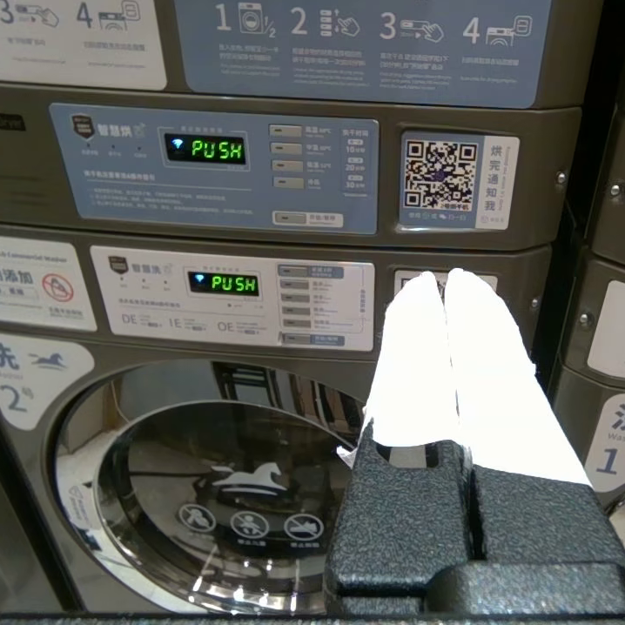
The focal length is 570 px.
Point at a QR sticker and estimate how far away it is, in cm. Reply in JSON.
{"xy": [441, 162], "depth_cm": 49.2}
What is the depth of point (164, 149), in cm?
49.2
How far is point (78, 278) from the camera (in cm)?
57.6
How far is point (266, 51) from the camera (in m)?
0.446
